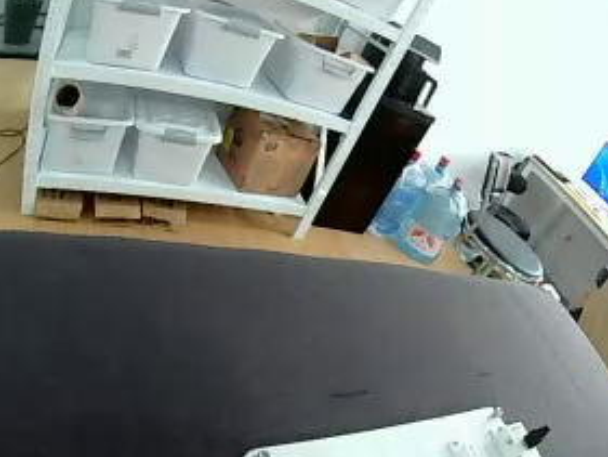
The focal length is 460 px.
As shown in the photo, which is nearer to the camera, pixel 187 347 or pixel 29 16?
pixel 187 347

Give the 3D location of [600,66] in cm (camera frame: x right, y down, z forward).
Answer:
(195.8, -120.9, 246.6)

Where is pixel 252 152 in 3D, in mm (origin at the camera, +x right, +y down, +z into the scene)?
(-185, -281, 1650)

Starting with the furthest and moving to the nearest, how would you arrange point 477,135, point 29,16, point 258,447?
point 477,135
point 29,16
point 258,447

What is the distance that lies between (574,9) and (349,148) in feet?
6.335

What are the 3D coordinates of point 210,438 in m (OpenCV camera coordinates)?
(-0.063, 0.140, 0.279)

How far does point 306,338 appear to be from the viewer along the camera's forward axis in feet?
1.328

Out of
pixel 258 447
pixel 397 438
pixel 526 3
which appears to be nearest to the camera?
pixel 258 447

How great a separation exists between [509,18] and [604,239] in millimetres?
1427

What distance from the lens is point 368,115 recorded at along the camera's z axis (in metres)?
1.628

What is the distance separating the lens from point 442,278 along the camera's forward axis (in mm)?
635

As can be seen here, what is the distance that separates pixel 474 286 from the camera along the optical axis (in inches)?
26.42

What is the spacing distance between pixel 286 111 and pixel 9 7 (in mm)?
1839

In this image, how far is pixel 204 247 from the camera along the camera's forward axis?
447 mm

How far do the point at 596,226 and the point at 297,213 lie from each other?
197.1 centimetres

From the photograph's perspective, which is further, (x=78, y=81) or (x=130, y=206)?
(x=130, y=206)

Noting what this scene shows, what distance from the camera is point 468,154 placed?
9.006 feet

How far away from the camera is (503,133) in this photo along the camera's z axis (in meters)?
2.700

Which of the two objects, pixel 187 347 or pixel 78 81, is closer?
pixel 187 347

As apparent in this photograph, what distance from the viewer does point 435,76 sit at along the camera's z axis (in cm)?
237.4

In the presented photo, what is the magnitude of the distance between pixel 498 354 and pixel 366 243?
1.519m

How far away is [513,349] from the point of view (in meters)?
0.575

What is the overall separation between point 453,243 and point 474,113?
0.956m
